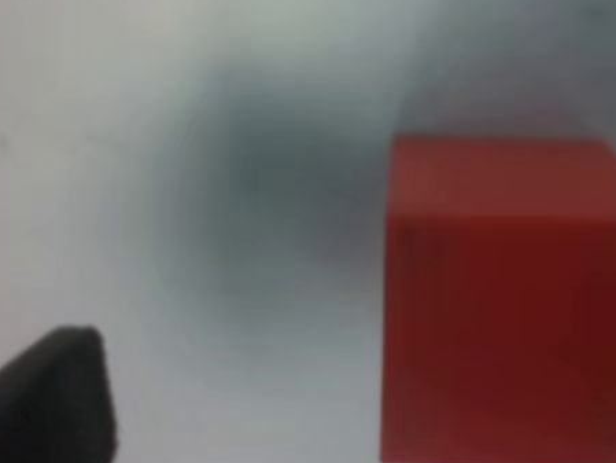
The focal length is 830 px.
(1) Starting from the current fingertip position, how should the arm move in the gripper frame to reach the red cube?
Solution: 0.02 m to the right, 0.02 m up, 0.00 m forward
